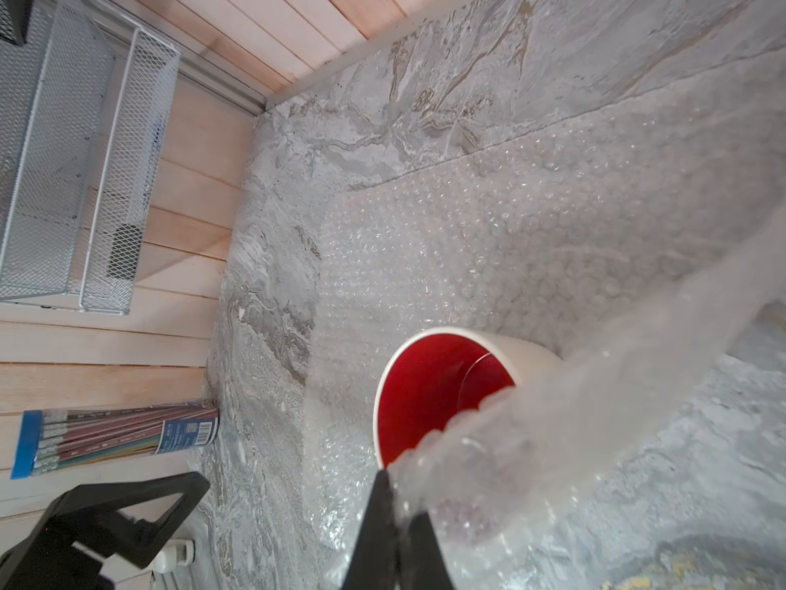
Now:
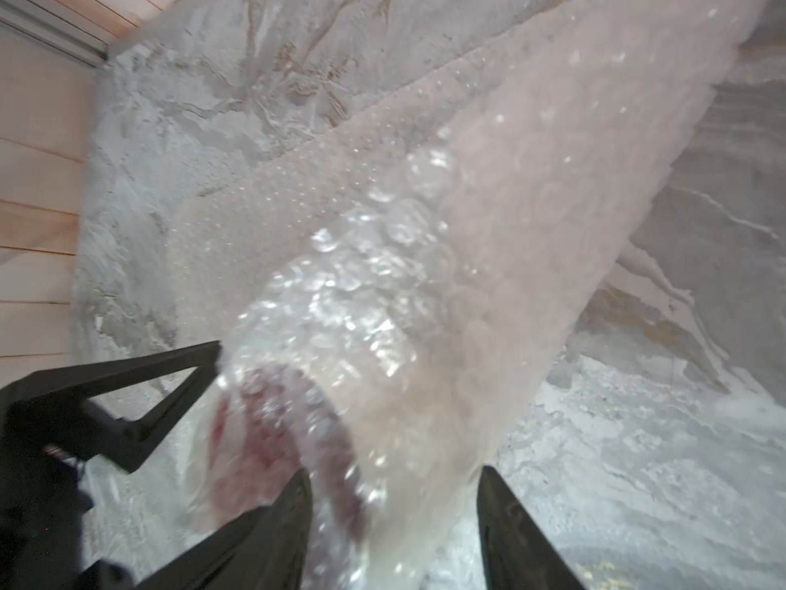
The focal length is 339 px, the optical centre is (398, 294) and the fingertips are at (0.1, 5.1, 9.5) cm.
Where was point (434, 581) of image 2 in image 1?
[547, 556]
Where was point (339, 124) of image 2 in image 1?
[472, 152]
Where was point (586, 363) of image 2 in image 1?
[719, 358]
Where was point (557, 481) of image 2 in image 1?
[685, 469]
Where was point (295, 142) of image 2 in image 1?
[428, 167]
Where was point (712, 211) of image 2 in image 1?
out of view
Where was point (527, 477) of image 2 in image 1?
[651, 464]
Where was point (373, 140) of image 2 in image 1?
[502, 164]
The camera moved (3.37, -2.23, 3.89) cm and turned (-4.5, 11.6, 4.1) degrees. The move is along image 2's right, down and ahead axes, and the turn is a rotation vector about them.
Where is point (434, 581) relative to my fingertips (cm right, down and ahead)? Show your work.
In image 1: (547, 556)
Lens distortion: small
Without the rotation = (547, 556) rotated by (4.5, -11.6, -4.1) degrees = (480, 493)
Disparity in y = 493 - 581 = -88 px
Pixels from centre = 493 - 294 = 199 px
Depth = (focal length · move down - pixels from centre · move ahead) / disparity = (339 · (-2.23) - 199 · 3.89) / (-88) = (-755.97 - 774.11) / (-88) = -1530.08 / (-88) = 17.4 cm
Right of the camera ≈ 1.9 cm
Down from the camera ≈ 13.7 cm
From the fingertips = (right, down, depth) - fingertips = (1.9, 13.7, 17.4) - (0.1, 5.1, 9.5) = (1.8, 8.6, 7.9) cm
Between the fingers? no
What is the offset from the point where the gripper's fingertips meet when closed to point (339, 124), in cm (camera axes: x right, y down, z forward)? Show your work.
In image 1: (472, 152)
Lens distortion: small
Without the rotation = (472, 152) rotated by (4.5, -11.6, -4.1) degrees = (392, 120)
Disparity in x = 392 - 339 = 53 px
Pixels from centre = 392 - 398 = -6 px
Depth = (focal length · move right - pixels from centre · move ahead) / disparity = (339 · 3.37 - (-6) · 3.89) / 53 = (1142.43 - (-23.34)) / 53 = 1165.77 / 53 = 22.0 cm
Right of the camera ≈ -3.8 cm
Down from the camera ≈ -10.2 cm
From the fingertips = (right, down, depth) - fingertips = (-3.8, -10.2, 22.0) - (0.1, 5.1, 9.5) = (-3.9, -15.3, 12.5) cm
Between the fingers? no
